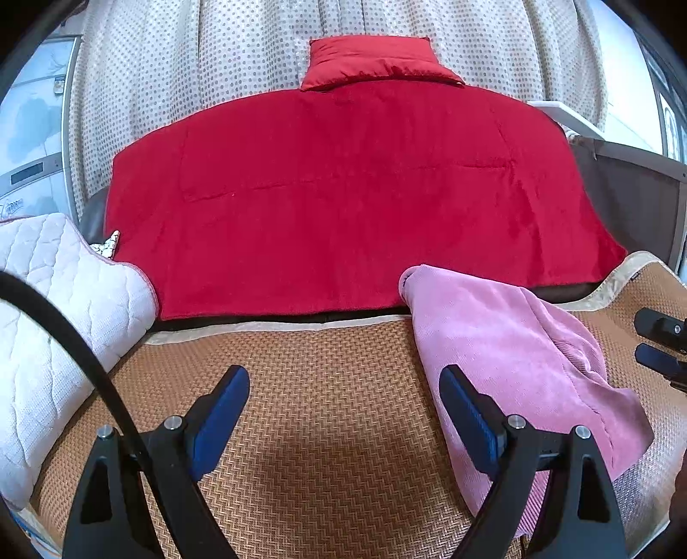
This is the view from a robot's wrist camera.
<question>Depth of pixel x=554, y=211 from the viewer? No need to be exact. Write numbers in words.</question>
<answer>Seventeen inches</answer>
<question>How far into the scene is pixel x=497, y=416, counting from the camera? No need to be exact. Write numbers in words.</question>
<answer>Three inches</answer>
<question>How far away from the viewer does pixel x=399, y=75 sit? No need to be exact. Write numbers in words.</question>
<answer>Eighteen inches</answer>
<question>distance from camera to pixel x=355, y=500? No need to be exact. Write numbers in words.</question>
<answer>Six inches</answer>
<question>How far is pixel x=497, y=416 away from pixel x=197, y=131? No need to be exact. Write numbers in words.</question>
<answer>Twenty-nine inches</answer>
